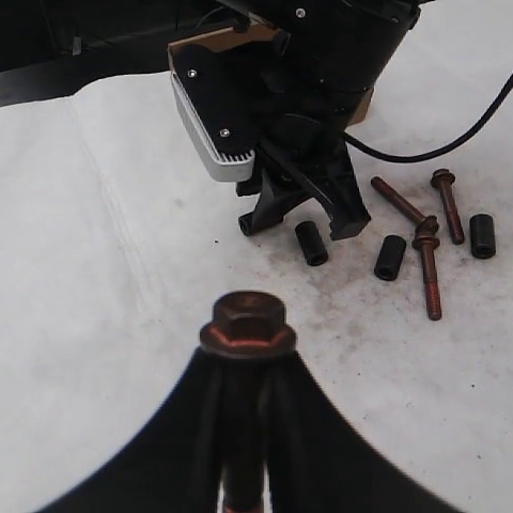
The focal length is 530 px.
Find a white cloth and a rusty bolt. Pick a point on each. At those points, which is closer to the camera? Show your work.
White cloth: pixel (70, 245), depth: about 42.1 cm
Rusty bolt: pixel (248, 328), depth: about 10.3 cm
Depths: 10.3 < 42.1
Closer: rusty bolt
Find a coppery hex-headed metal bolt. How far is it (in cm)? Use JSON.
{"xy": [442, 176], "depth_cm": 45.9}
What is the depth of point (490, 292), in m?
0.397
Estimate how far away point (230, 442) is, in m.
0.107
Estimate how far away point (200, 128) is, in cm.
26.7
